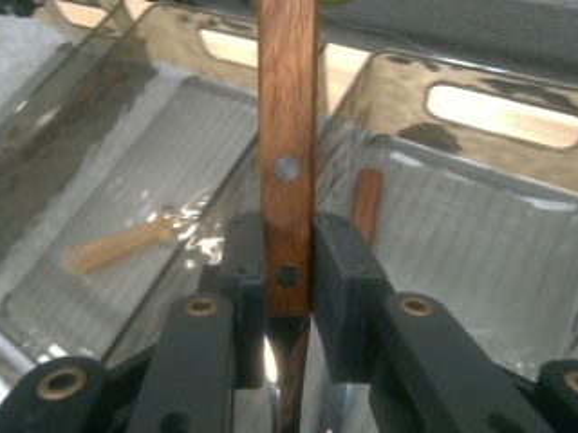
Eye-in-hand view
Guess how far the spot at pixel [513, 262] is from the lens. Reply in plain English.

In camera coordinates, the spot at pixel [513, 262] has a depth of 24.8cm.

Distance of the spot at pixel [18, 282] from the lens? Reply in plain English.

The camera sees the spot at pixel [18, 282] at a depth of 28.4cm.

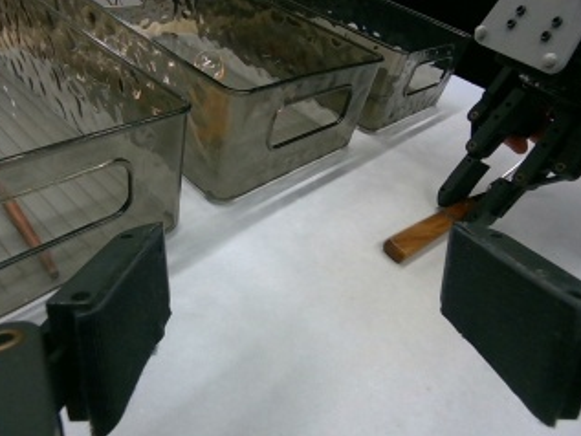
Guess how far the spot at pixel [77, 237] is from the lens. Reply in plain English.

In camera coordinates, the spot at pixel [77, 237] has a depth of 16.8cm.

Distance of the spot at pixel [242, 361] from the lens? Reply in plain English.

The camera sees the spot at pixel [242, 361] at a depth of 17.6cm.

